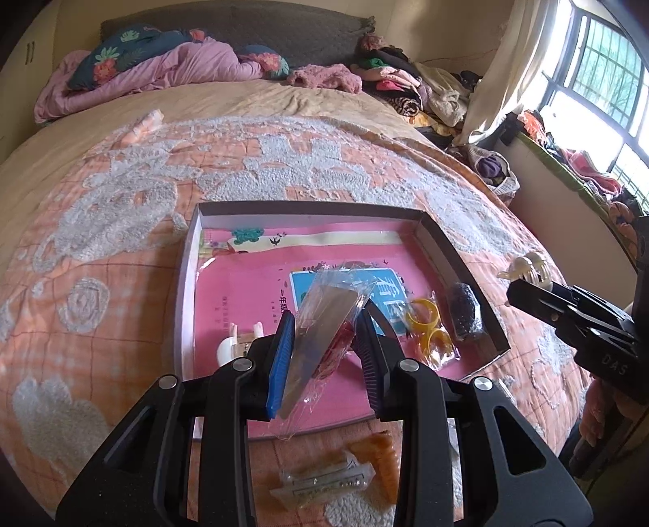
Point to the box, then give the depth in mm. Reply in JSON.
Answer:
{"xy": [184, 291], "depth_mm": 181}

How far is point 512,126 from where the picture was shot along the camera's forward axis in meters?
1.279

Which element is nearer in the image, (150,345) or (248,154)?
(150,345)

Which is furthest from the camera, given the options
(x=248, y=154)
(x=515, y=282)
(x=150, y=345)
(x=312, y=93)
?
(x=312, y=93)

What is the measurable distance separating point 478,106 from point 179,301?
190.4 cm

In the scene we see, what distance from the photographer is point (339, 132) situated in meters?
0.603

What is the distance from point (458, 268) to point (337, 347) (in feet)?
0.777

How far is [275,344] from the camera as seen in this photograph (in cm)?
9.1

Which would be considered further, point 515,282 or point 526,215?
point 526,215

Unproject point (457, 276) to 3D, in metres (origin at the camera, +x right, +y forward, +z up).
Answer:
(0.167, 0.281, -0.022)

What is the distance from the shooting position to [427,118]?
1.374 m

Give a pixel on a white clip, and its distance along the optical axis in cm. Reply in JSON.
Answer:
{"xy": [233, 345], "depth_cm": 15.5}

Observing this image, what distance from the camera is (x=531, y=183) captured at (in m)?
1.227

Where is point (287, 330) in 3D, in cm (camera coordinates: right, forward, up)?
(-1.6, 10.5, -3.1)

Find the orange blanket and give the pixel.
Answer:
(101, 251)

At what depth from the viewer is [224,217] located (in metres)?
0.261

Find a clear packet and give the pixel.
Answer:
(324, 480)

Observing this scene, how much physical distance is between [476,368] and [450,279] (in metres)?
0.119

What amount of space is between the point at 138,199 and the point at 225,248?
0.172 m

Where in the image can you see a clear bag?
(324, 320)

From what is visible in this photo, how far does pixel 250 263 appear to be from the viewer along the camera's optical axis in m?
0.247

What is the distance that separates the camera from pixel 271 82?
104.0 centimetres

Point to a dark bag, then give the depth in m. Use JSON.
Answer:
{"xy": [467, 308], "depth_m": 0.234}
